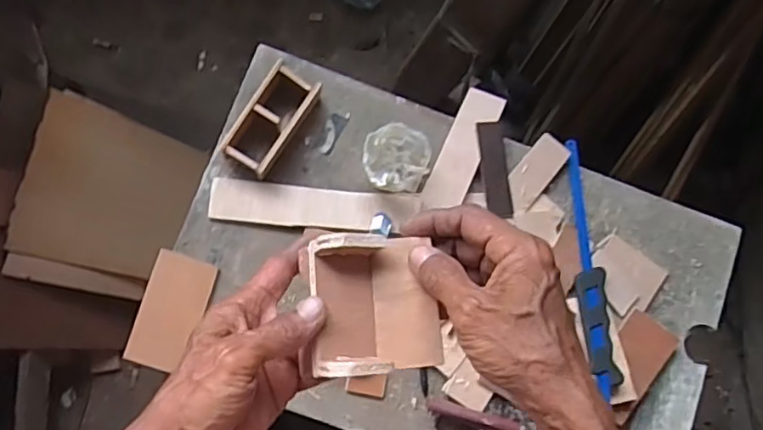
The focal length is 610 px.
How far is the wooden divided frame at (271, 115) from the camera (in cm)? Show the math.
Opposite edges: (300, 77), (240, 163)
Actual size ≈ 10.8 cm
Apparent size = √((300 - 240)² + (163 - 77)²) = 105 px
Distance = focal length · actual size / apparent size = 610 · 10.8 / 105 = 62.7 cm
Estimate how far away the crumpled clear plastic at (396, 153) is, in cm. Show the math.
Opposite edges: (396, 122), (396, 192)
Actual size ≈ 7.3 cm
Apparent size = 192 - 122 = 70 px
Distance = focal length · actual size / apparent size = 610 · 7.3 / 70 = 63.6 cm
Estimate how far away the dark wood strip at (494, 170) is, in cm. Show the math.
Opposite edges: (487, 122), (500, 217)
Actual size ≈ 10.2 cm
Apparent size = √((500 - 487)² + (217 - 122)²) = 96 px
Distance = focal length · actual size / apparent size = 610 · 10.2 / 96 = 64.8 cm
